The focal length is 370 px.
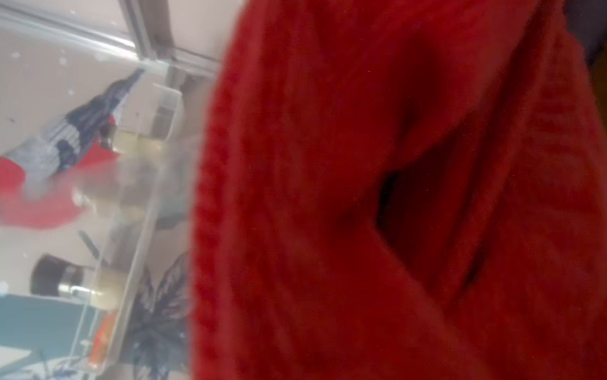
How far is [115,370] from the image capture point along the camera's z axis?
623mm

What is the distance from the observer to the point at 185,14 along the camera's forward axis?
68.0 centimetres

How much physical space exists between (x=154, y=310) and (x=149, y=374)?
105 mm

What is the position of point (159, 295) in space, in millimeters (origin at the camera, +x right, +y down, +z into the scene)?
(-268, 186, 668)

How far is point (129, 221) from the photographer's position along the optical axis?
60.0 centimetres

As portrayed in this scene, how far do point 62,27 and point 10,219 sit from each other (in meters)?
0.35

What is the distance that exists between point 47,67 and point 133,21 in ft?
0.75

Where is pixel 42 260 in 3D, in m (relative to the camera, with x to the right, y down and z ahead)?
(-0.398, 0.102, 0.550)

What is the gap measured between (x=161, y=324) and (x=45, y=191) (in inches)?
12.31

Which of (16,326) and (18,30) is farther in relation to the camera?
(18,30)

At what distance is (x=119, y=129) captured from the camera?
0.62m

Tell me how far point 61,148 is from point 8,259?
0.21 meters

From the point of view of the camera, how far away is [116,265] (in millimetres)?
590

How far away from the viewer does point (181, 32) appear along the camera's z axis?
716 millimetres

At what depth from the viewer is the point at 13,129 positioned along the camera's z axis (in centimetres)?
69.0

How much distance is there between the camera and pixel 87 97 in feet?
2.40

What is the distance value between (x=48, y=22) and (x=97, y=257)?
1.399 ft

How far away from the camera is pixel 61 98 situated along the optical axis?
0.72 metres

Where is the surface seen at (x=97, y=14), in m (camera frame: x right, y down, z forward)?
(-0.381, -0.298, 0.711)
